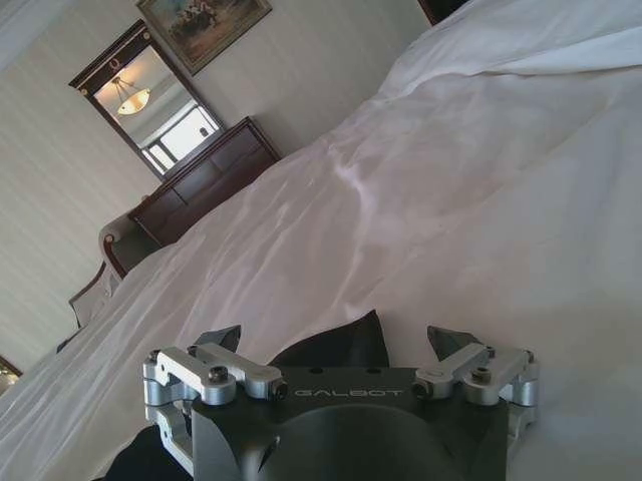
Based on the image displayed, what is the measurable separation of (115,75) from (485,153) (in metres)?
3.349

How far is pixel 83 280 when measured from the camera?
3469 millimetres

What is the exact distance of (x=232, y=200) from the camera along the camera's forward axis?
1.313 meters

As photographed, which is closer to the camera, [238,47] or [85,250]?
[238,47]

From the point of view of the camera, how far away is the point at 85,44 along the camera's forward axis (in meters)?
2.920

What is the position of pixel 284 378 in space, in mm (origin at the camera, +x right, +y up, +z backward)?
(-11, -46, -133)

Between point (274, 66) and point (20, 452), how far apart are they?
120.51 inches

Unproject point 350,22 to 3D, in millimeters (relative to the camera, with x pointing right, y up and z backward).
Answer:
(264, 1715, -3014)

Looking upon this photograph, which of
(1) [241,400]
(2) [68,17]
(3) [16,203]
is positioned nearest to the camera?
(1) [241,400]

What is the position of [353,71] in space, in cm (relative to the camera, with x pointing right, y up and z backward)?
(29.8, 138.2, -313.1)

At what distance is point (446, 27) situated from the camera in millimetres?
869

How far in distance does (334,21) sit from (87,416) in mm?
3225

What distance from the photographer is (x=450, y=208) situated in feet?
0.970

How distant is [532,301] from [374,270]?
14.1cm

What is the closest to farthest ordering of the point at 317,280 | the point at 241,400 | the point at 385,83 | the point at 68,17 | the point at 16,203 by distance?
the point at 241,400 → the point at 317,280 → the point at 385,83 → the point at 68,17 → the point at 16,203

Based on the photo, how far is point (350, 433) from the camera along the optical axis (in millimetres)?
102

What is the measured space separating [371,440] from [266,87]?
10.868 feet

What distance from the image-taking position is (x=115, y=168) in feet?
10.529

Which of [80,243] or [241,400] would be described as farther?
[80,243]

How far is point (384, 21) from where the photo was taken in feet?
9.931

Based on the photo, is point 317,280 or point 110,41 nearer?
point 317,280

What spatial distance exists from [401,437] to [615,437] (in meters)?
0.075

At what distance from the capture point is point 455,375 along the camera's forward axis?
0.127 metres
